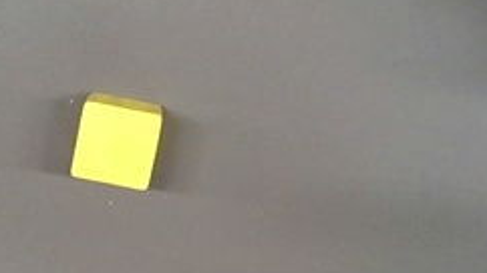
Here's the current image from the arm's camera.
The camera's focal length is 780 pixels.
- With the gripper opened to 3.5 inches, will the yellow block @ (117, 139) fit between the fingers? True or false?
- True
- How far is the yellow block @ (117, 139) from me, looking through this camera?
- 0.488 meters
